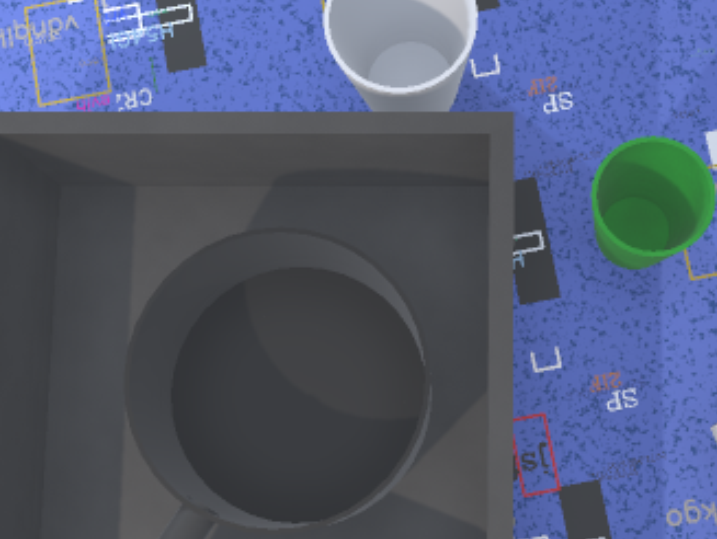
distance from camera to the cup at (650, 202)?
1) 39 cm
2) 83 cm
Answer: 2)
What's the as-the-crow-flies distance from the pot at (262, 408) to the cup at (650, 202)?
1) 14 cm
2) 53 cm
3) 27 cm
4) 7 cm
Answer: 3)
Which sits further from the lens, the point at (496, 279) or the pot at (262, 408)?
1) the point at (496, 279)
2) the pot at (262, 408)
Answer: 2)
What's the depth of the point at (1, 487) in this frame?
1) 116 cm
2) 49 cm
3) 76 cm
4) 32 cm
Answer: 3)
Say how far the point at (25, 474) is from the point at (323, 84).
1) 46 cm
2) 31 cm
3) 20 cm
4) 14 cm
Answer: 2)
